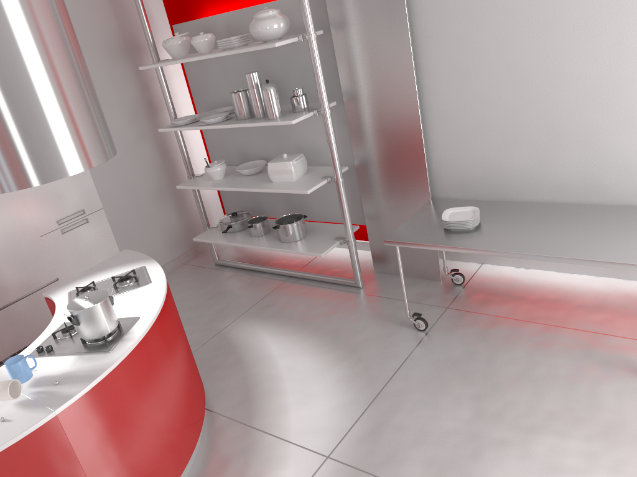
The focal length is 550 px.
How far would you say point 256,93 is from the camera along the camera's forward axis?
400 cm

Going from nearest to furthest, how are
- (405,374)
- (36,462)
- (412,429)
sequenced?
(36,462), (412,429), (405,374)

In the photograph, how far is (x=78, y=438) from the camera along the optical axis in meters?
2.24

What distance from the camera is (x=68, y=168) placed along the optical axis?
2376 millimetres

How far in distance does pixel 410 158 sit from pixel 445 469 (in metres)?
2.13

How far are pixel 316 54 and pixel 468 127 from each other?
1122mm

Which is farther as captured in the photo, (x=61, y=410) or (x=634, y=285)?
(x=634, y=285)

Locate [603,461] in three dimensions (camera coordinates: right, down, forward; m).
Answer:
(1.28, 1.01, 2.48)

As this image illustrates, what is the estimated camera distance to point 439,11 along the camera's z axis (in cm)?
344

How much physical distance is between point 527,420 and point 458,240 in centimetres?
106

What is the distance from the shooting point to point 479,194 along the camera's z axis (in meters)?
3.81

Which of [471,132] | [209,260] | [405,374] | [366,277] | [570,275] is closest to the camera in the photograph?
[405,374]

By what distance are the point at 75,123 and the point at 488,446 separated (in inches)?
95.6

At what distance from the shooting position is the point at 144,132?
5.14m

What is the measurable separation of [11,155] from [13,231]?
7.58 feet

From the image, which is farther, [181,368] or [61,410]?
[181,368]

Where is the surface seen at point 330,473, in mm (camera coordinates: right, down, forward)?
(60, 1166, 2732)

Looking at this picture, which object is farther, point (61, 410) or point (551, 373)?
point (551, 373)

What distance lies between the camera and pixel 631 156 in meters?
3.16

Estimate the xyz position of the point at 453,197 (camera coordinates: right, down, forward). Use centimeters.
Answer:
(97, -30, 394)

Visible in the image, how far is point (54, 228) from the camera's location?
4534 mm

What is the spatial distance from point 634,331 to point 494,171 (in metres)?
1.28

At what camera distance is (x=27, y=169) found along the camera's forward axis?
7.55 ft
